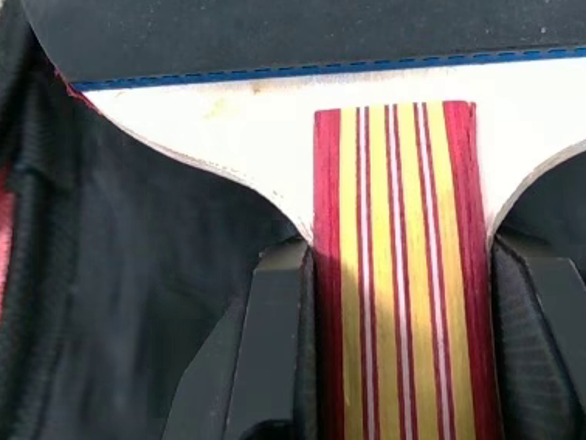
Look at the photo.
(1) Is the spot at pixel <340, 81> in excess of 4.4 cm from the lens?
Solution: yes
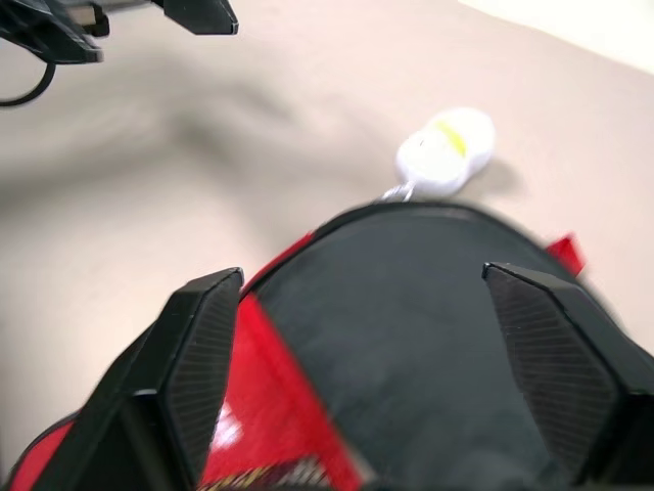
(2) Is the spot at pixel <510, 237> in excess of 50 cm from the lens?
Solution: no
